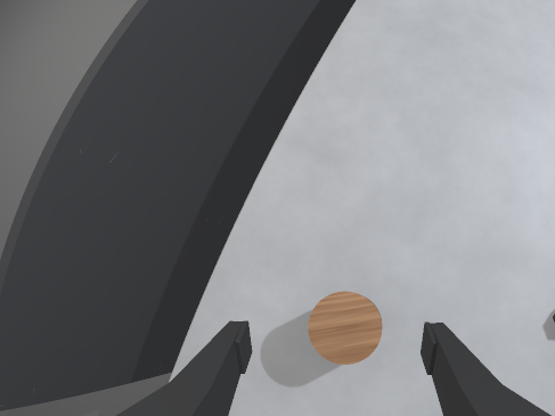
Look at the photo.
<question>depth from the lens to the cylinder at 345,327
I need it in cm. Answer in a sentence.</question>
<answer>In camera coordinates, the cylinder at 345,327 has a depth of 26.4 cm.</answer>
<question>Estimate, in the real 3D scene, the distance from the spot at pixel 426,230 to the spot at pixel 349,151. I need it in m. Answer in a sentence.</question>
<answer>A straight line from the spot at pixel 426,230 to the spot at pixel 349,151 would be 0.108 m long.</answer>
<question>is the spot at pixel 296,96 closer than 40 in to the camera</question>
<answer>yep</answer>
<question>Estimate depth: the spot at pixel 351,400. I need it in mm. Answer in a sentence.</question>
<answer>In camera coordinates, the spot at pixel 351,400 has a depth of 295 mm.</answer>
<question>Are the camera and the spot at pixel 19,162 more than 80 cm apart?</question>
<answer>yep</answer>
